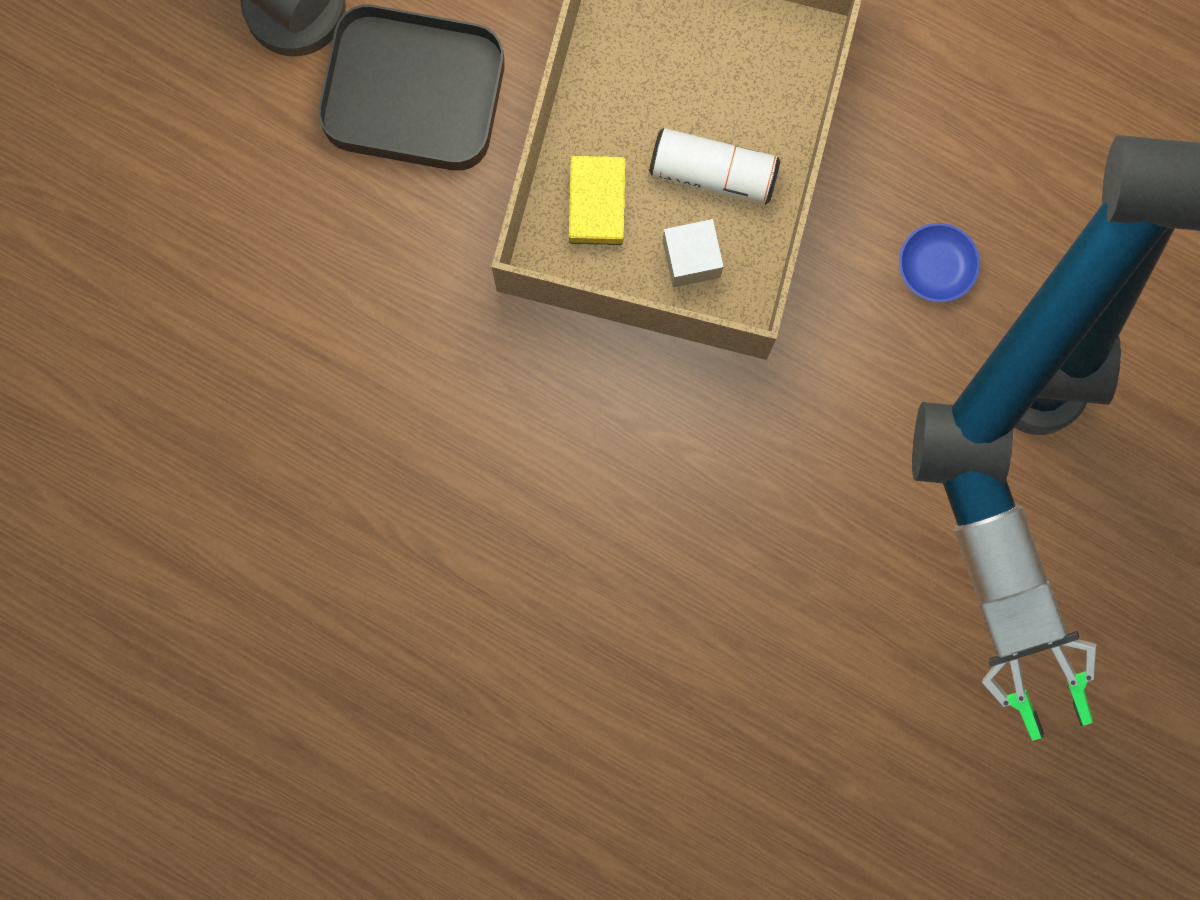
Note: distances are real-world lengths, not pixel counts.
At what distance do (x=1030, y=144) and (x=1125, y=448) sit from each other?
34.7cm

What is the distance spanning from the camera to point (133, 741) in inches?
87.87

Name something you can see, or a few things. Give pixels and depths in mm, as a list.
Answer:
- can (714, 166): 2261 mm
- tray (411, 87): 2325 mm

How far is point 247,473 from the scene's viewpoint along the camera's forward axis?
2.270 metres

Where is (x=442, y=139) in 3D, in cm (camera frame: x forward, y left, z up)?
(231.8, 17.1, 33.8)

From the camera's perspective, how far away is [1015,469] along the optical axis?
227.3 centimetres

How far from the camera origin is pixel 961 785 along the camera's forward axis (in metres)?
2.228

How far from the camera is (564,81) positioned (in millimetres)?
2327

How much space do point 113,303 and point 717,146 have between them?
67.0 cm

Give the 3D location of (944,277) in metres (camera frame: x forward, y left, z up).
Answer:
(2.297, -0.371, 0.186)

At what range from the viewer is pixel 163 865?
2.215 meters

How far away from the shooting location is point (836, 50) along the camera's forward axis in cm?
233.2

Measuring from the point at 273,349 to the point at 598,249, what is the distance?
0.366 meters

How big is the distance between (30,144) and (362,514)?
0.546 meters

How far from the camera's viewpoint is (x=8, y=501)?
7.433 ft
